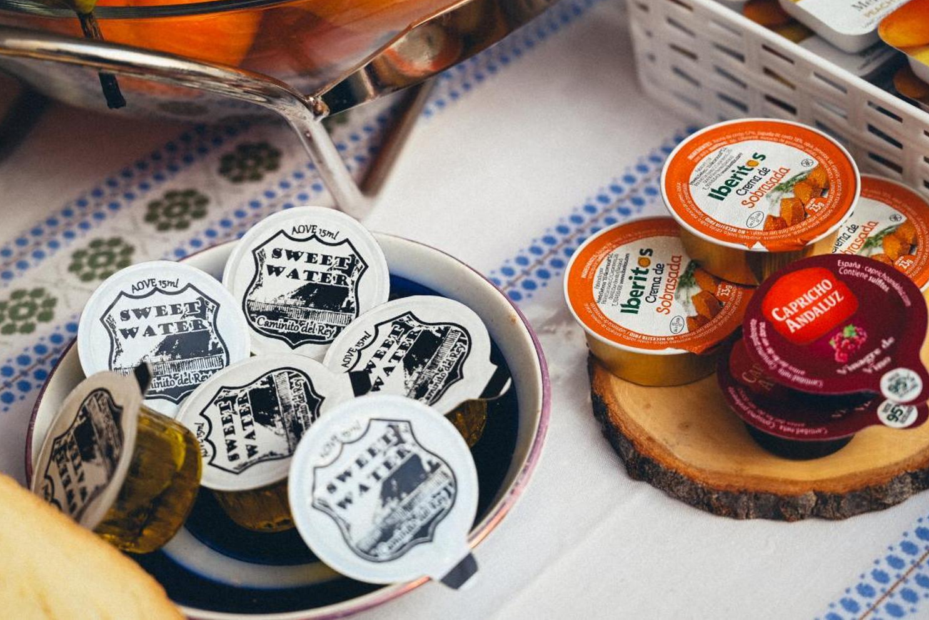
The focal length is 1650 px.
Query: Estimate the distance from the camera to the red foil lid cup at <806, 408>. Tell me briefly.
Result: 0.457 m.
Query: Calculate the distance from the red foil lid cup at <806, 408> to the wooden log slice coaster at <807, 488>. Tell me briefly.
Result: The distance is about 0.025 m.
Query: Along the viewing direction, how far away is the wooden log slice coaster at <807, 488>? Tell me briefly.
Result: I'd say 0.466 m.
